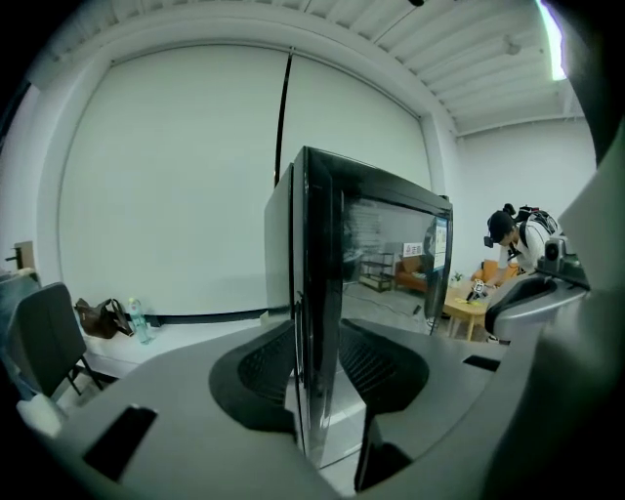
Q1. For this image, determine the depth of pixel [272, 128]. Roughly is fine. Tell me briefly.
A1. It's about 749 millimetres away.

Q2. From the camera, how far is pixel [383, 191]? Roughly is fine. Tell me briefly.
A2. 146 millimetres from the camera.

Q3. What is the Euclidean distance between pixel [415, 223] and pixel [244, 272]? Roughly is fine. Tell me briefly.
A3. approx 812 millimetres

